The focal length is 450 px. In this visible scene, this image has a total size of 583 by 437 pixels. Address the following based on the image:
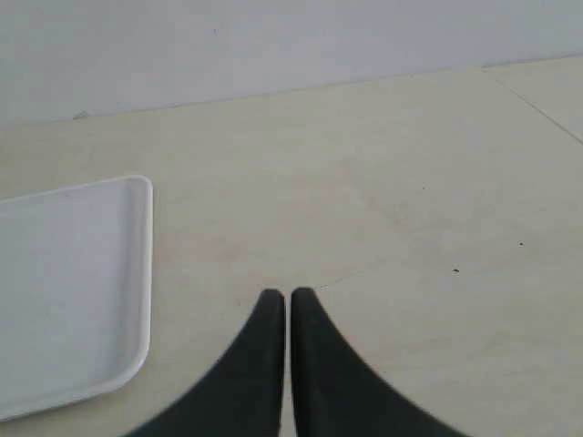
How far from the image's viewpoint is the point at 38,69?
23.05 inches

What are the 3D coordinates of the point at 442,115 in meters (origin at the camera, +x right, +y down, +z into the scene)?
(0.185, -0.104, 0.550)

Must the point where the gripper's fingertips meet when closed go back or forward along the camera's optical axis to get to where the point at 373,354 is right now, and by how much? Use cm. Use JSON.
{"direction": "forward", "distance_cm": 16.8}

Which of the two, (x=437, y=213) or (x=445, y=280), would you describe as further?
(x=437, y=213)

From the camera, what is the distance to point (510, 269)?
1.103 feet

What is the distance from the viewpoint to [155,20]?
1.856 ft

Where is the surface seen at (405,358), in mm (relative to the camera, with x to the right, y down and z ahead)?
(72, 99, 284)

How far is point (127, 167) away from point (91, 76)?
17.0 cm

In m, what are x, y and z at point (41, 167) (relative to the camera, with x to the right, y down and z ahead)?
(-0.295, -0.039, 0.536)

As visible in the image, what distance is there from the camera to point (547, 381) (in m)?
0.264

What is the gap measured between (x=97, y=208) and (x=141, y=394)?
0.229 meters

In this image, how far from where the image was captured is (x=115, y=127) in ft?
1.992

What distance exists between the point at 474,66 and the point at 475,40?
39mm

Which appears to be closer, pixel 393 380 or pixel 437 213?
pixel 393 380

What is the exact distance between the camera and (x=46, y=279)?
0.374 meters

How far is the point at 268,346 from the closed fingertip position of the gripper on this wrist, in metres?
0.035

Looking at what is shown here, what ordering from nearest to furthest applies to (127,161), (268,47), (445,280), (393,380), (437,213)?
(393,380), (445,280), (437,213), (127,161), (268,47)

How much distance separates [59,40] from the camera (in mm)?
566

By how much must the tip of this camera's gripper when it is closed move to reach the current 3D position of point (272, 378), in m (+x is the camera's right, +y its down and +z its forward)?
(-0.002, -0.002, -0.045)

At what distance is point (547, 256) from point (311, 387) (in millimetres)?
332

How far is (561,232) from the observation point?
1.190 ft

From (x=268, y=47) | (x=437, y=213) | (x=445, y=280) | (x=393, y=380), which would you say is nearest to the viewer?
(x=393, y=380)

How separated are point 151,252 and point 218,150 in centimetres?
18.0

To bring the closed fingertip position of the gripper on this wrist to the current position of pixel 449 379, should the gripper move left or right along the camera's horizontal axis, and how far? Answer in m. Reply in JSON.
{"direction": "right", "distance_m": 0.095}

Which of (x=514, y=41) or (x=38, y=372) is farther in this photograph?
(x=514, y=41)

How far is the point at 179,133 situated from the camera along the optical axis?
1.892 feet

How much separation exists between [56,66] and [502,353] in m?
0.595
